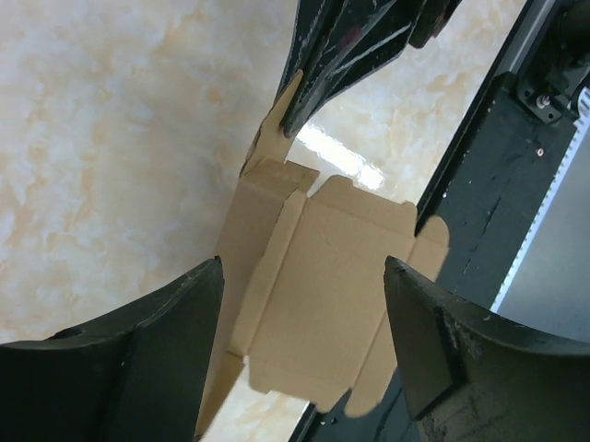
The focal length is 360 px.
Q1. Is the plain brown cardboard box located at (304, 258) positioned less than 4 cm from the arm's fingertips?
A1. No.

